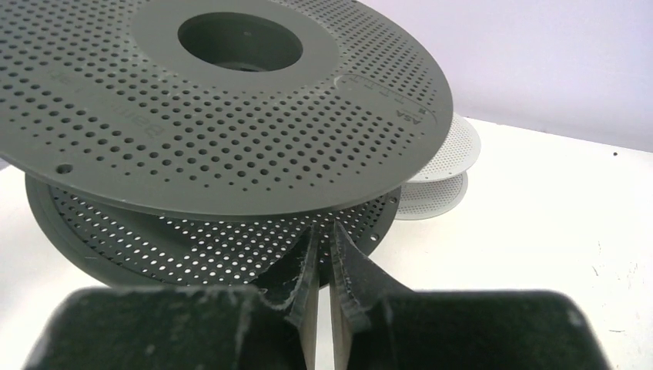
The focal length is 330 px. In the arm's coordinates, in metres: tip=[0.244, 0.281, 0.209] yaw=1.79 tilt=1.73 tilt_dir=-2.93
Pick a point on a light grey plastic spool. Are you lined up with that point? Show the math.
Light grey plastic spool: at (429, 198)
Going straight down, the gripper lands at: (324, 227)
Error right in the image ≈ 0.130 m
Error up in the image ≈ 0.224 m
Image right, in the arm's axes = (cos(yaw), sin(yaw)) = (cos(1.79), sin(1.79)) = (-0.217, 0.976)
Image up, in the arm's axes = (-sin(yaw), cos(yaw)) = (-0.976, -0.217)
Move = error right · image right + error up · image up = 0.130 · (-0.217, 0.976) + 0.224 · (-0.976, -0.217) = (-0.247, 0.078) m
New position = tip + move = (0.244, 0.281) + (-0.247, 0.078) = (-0.003, 0.359) m
Distance to move = √((-0.247)² + 0.078²) = 0.259 m
Lined up (within 0.02 m)? 0.259 ≥ 0.02, so no
